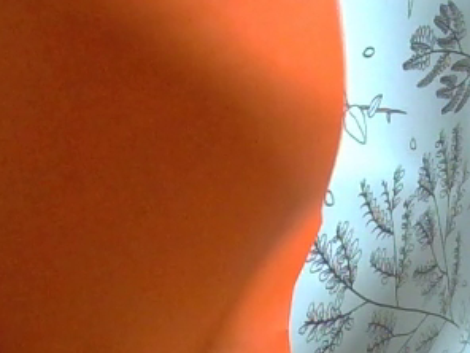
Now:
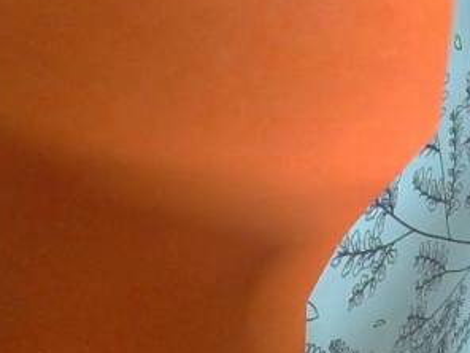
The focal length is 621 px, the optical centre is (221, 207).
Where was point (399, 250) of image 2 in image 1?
[355, 318]
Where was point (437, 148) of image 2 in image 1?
[391, 232]
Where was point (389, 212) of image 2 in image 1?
[349, 286]
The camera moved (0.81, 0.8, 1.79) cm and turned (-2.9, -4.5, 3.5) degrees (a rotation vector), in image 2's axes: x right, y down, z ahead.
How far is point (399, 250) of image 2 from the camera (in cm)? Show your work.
Same point in image 1: (355, 318)
Lens distortion: small
Corrected for the turn = (355, 318) rotated by (2.9, 4.5, -3.5) degrees = (412, 278)
Disparity in y = 278 - 250 = 28 px
Pixels from centre = 278 - 207 = 71 px
Depth = (focal length × move down - pixels from centre × move ahead) / disparity = (621 × 0.8 - 71 × 1.79) / 28 = (496.8 - 127.09) / 28 = 369.71 / 28 = 13.2 cm
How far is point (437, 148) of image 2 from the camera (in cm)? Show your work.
Same point in image 1: (391, 232)
Lens distortion: small
Corrected for the turn = (391, 232) rotated by (2.9, 4.5, -3.5) degrees = (445, 189)
Disparity in y = 189 - 148 = 41 px
Pixels from centre = 189 - 207 = -18 px
Depth = (focal length × move down - pixels from centre × move ahead) / disparity = (621 × 0.8 - (-18) × 1.79) / 41 = (496.8 - (-32.22)) / 41 = 529.02 / 41 = 12.9 cm
